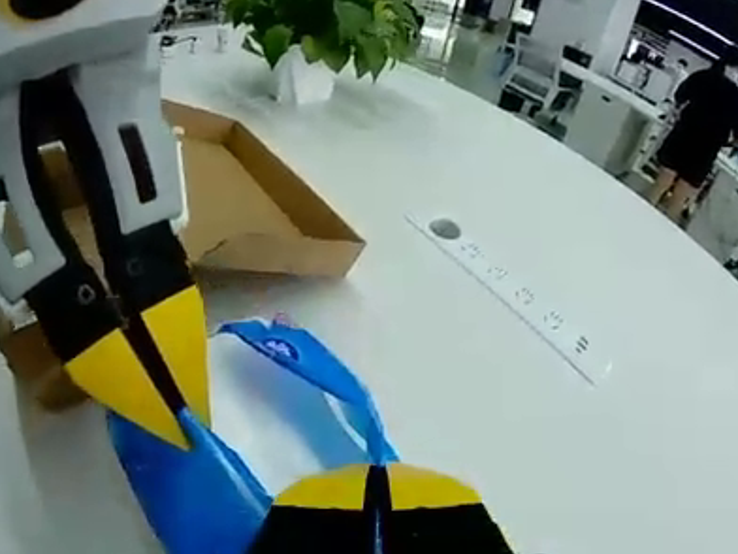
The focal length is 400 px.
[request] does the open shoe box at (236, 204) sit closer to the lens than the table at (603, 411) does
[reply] No.
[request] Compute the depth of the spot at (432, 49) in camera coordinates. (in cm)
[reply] It's roughly 495.7 centimeters from the lens.
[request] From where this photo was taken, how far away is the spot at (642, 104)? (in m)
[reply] 2.411 meters.
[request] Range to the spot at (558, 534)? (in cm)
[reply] 22.2 centimeters.
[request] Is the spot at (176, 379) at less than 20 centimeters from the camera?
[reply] Yes.
